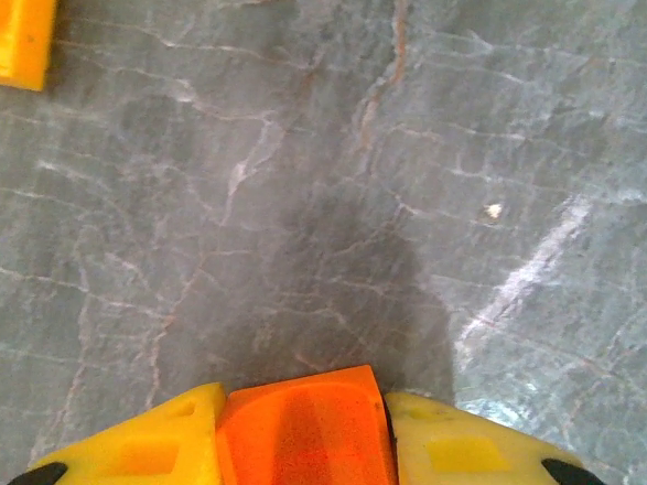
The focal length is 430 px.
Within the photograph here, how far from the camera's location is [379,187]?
95 mm

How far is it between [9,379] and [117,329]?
0.030 m

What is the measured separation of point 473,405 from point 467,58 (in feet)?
0.245

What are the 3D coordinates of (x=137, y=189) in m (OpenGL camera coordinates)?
(-0.042, 0.012, -0.097)

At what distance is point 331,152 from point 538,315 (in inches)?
2.24

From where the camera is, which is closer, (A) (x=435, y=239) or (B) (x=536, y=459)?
(B) (x=536, y=459)

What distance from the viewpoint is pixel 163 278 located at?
97mm

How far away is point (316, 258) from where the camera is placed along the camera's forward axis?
9.6 cm

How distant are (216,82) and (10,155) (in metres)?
0.051

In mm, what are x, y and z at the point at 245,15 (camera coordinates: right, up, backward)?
(-17, 50, -95)

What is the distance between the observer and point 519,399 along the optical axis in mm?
94

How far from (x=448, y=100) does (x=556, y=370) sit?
6.3cm

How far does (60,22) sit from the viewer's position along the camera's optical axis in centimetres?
9.7

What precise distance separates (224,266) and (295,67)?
0.152ft

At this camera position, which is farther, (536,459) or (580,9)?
(580,9)

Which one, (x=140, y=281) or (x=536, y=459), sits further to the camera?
(x=140, y=281)

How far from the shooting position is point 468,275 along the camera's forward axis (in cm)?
9.4

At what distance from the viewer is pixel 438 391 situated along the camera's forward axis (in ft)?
0.312

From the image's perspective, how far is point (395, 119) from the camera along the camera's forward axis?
94 millimetres

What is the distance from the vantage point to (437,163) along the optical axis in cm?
9.4

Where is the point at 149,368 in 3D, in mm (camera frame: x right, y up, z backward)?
(-40, -29, -97)
